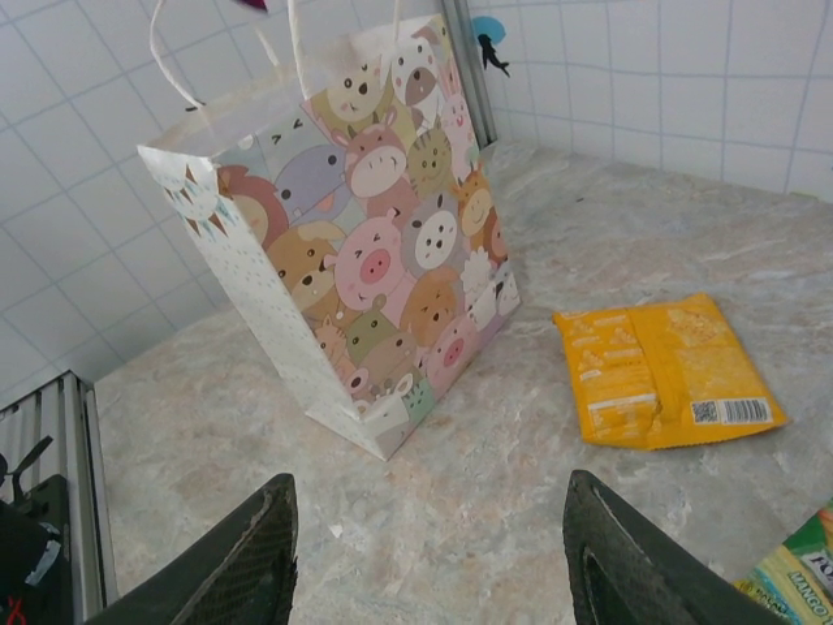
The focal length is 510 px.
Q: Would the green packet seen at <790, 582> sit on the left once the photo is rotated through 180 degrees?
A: yes
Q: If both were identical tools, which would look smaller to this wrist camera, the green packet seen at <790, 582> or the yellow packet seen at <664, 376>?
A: the yellow packet
